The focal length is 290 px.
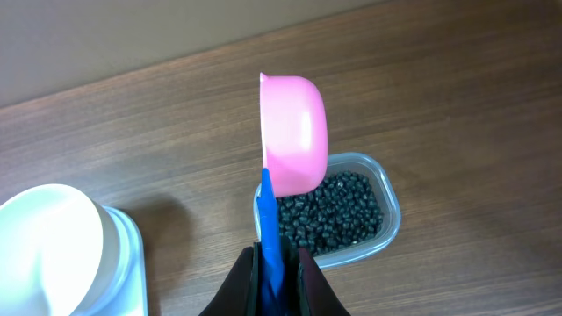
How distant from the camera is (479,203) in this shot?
373mm

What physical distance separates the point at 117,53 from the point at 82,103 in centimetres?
11.2

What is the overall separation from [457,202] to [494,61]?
24.5 cm

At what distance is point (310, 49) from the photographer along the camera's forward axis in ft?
1.63

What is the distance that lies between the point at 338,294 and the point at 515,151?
1.033ft

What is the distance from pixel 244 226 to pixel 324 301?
1.144 feet

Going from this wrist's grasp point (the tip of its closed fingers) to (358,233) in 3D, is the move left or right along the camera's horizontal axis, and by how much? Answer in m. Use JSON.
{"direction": "right", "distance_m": 0.098}

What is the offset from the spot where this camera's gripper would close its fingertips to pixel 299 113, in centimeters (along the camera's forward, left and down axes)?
(2.9, -1.0, -5.4)

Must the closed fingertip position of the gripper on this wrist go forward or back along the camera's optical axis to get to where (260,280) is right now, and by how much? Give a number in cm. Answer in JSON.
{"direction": "back", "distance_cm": 1.8}

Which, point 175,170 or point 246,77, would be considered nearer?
point 175,170

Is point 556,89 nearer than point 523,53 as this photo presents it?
Yes

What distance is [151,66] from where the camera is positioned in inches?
20.62

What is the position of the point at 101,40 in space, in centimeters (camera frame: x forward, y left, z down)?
(46.0, 28.8, -19.0)

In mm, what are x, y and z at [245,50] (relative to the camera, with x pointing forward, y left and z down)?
(512, 59, -193)

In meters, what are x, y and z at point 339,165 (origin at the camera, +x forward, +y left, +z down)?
(0.348, -0.075, 0.010)

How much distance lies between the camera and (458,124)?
1.364 feet

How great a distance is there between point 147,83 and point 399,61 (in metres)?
0.44

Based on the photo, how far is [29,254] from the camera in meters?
0.37

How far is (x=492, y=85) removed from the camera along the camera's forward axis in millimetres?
432

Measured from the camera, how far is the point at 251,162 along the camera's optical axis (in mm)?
431

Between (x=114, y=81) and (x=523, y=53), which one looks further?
(x=114, y=81)

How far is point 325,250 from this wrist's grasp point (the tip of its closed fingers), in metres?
0.25

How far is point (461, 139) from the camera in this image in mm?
408

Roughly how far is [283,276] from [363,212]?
0.29m

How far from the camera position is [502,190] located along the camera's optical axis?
0.38 m

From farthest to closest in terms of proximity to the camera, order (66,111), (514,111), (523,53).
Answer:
(66,111), (523,53), (514,111)

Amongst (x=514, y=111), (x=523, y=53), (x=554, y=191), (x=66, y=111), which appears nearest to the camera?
(x=554, y=191)
